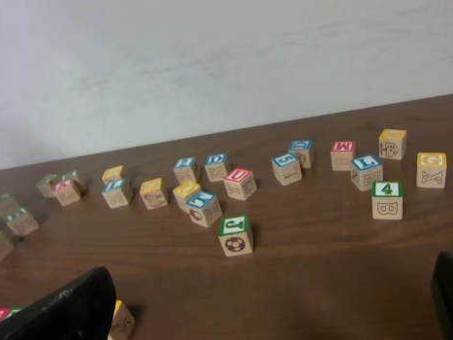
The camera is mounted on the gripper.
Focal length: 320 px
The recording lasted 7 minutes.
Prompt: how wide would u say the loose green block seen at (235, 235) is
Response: 3.4 centimeters.

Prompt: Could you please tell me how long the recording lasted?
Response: 7 minutes

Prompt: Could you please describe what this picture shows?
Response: Many small alphabet blocks with coloured faces are scattered across a dark brown wooden surface in front of a plain pale wall, with dark gripper parts at the lower edges.

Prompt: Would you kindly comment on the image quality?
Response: The image is somewhat soft and low in resolution, but the main objects are still recognisable.

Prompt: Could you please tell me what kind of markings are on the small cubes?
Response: Printed letters, numbers and pictures

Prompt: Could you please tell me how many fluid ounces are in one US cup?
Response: 8 US fluid ounces

